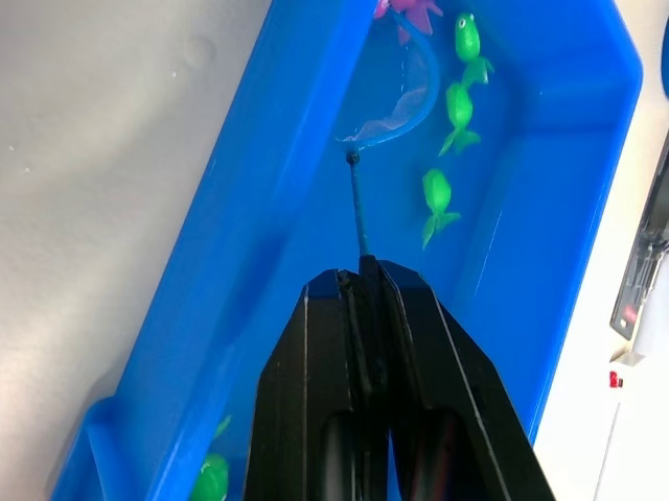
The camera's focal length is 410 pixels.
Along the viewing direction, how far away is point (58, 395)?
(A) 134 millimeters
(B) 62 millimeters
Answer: A
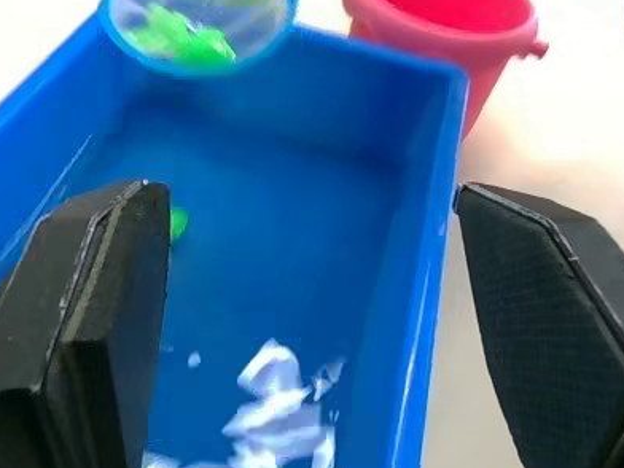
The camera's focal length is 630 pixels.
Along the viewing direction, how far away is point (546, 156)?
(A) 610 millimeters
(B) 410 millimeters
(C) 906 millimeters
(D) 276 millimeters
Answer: B
